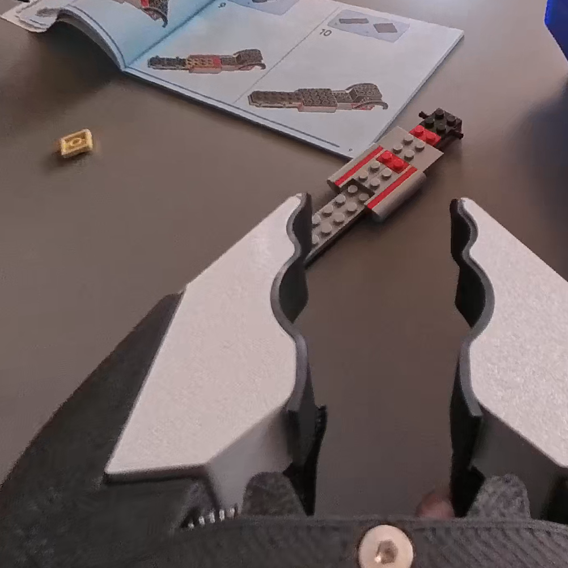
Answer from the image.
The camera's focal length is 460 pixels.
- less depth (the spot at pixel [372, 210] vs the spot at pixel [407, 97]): the spot at pixel [372, 210]
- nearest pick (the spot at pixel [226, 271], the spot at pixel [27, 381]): the spot at pixel [226, 271]
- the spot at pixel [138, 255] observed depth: 25 centimeters
